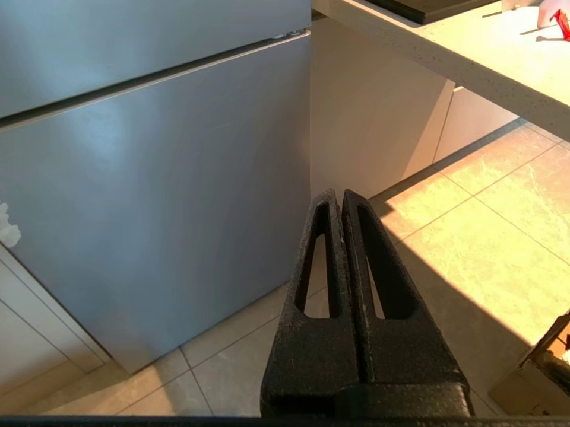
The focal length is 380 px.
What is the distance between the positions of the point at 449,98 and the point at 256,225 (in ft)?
2.580

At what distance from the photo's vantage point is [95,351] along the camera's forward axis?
1.061 m

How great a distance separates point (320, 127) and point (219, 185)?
1.051 ft

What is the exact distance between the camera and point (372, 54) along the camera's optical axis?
3.037 ft

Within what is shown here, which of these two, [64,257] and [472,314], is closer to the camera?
[64,257]

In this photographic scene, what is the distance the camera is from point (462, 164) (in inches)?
61.63

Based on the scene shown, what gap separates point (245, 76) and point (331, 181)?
1.633 ft

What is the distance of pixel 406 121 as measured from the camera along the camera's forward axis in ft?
3.872

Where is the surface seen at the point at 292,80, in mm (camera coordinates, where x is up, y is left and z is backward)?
(264, -14, -766)

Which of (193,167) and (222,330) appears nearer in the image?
(193,167)

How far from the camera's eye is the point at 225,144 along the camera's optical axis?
2.519 feet

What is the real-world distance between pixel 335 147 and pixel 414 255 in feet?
1.673

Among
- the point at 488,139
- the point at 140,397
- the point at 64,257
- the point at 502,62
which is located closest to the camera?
the point at 502,62

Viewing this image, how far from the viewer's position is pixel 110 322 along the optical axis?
0.897m

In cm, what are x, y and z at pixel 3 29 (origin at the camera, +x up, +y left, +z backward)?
(22.2, 34.0, -48.3)

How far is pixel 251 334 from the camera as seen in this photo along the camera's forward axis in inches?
45.18

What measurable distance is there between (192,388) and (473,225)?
107.5cm

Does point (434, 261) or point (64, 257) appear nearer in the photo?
point (64, 257)

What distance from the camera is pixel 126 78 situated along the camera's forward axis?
593mm

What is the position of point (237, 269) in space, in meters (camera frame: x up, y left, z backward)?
(-0.149, 0.126, -1.038)

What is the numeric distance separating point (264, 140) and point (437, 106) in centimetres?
70.1

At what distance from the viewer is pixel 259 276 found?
1.113 m

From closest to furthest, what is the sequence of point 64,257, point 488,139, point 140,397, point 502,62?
point 502,62 → point 64,257 → point 140,397 → point 488,139
